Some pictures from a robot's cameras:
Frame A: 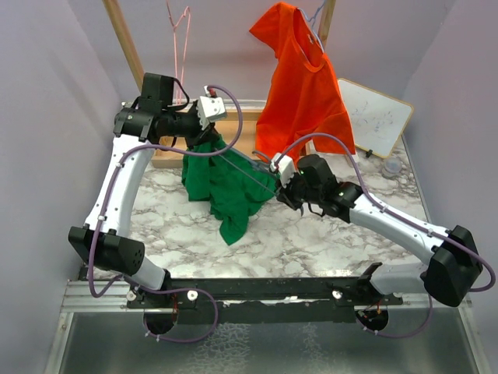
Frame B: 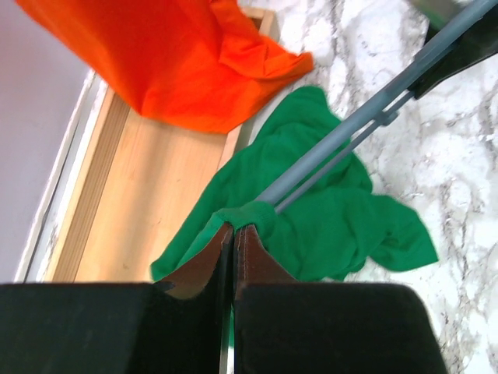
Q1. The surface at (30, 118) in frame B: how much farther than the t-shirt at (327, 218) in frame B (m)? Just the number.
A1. 0.122

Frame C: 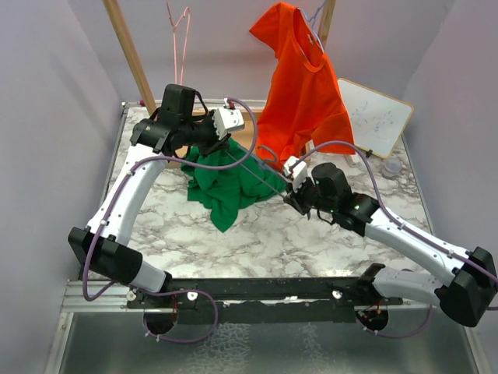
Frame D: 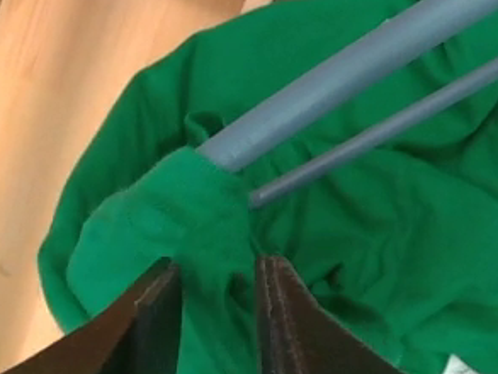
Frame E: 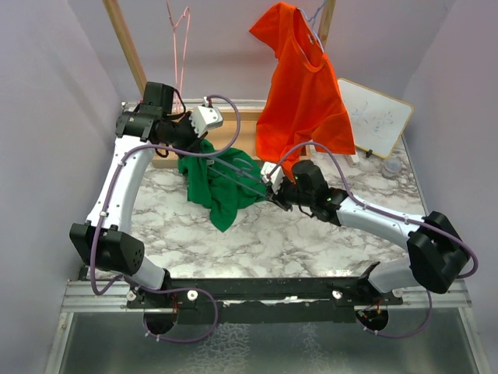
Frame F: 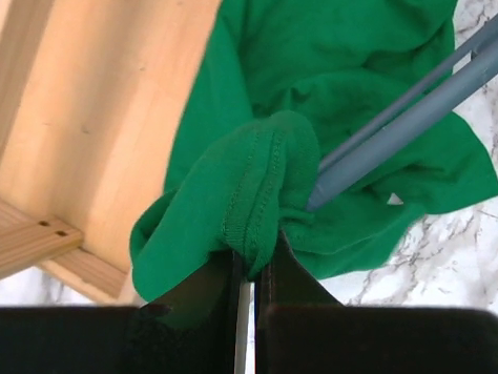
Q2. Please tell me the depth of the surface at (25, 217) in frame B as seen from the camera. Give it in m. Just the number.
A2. 0.535

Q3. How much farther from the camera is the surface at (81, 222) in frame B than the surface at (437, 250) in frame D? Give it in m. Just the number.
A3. 0.125

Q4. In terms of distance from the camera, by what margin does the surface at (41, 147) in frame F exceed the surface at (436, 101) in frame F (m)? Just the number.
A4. 0.308

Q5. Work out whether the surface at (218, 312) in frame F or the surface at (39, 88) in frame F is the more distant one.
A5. surface at (39, 88) in frame F

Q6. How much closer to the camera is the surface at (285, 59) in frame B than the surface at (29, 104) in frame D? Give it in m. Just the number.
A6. 0.065

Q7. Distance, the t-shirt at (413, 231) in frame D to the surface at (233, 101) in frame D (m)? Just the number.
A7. 0.126

